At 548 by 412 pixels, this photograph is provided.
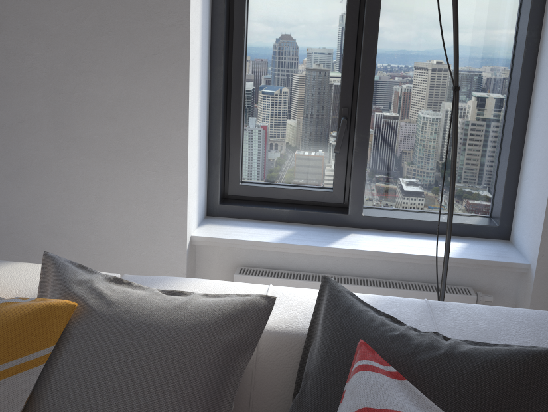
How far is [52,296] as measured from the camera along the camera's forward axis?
128 cm

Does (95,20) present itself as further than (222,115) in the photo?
No

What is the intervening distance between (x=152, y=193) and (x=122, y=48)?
543 millimetres

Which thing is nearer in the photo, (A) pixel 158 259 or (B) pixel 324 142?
(A) pixel 158 259

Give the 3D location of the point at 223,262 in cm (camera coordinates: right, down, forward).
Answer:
(-21, 23, 245)

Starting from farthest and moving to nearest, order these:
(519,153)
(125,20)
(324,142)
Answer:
(324,142), (519,153), (125,20)

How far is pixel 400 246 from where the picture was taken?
2.34 m

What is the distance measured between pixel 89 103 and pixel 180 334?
1.28m

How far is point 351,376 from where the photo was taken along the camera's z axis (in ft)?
3.48

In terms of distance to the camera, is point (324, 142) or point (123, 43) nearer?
point (123, 43)

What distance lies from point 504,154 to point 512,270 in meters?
0.51

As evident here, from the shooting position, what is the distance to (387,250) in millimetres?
2288

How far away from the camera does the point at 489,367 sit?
1053 millimetres

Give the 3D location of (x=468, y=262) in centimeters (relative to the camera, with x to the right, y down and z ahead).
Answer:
(73, 21, 224)

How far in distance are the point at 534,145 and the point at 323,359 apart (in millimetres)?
1492

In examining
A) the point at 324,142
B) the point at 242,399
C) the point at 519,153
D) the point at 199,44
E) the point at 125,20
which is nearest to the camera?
the point at 242,399

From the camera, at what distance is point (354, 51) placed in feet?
7.97

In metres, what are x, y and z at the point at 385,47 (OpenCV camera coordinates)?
(0.47, -0.67, 2.46)

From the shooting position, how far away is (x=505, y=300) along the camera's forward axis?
236 centimetres

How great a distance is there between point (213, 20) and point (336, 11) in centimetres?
52

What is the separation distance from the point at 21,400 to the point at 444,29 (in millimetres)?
2058

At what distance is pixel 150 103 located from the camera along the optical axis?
2157mm

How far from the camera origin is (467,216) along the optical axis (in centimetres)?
259
